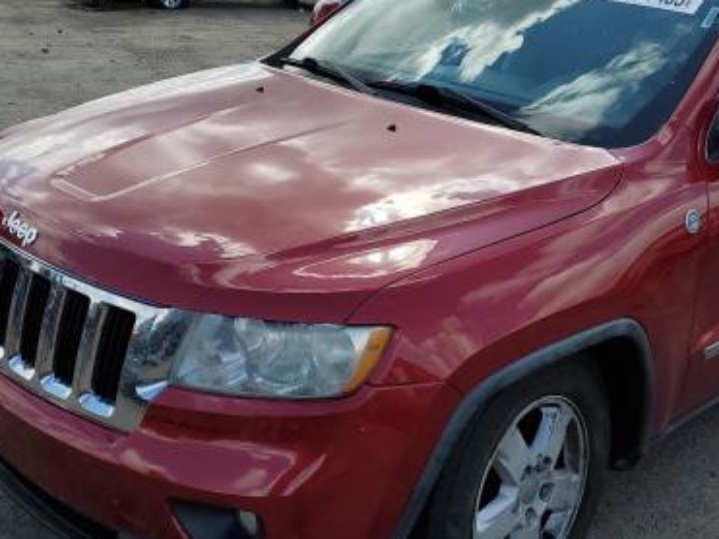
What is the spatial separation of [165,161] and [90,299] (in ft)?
1.89

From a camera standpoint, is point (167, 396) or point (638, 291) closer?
point (167, 396)

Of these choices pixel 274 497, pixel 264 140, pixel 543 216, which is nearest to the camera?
pixel 274 497

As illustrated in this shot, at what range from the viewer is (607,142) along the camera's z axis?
2.88 meters

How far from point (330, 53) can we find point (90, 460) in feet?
6.73

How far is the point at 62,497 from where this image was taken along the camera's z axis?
2443 millimetres

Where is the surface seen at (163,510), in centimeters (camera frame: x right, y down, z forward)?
(-41, 51, 223)

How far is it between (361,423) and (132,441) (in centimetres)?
49

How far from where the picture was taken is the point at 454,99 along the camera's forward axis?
322cm

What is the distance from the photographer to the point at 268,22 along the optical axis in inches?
744

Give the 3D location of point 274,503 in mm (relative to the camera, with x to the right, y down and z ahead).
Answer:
(-173, 480, 2150)

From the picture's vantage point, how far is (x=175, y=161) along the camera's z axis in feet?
9.25

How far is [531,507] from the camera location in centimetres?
271

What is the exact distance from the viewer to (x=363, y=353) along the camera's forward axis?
2187mm

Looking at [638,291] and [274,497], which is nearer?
[274,497]

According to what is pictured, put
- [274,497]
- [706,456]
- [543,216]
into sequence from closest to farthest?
1. [274,497]
2. [543,216]
3. [706,456]

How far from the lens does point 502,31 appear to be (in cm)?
344

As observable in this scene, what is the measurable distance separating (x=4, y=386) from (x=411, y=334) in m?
1.03

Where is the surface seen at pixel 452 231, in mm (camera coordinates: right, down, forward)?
(218, -88, 2406)

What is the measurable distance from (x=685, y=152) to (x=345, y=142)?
3.18ft

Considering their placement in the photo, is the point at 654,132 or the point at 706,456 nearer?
the point at 654,132

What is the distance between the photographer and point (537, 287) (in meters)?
2.43

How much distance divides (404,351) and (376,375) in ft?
0.25
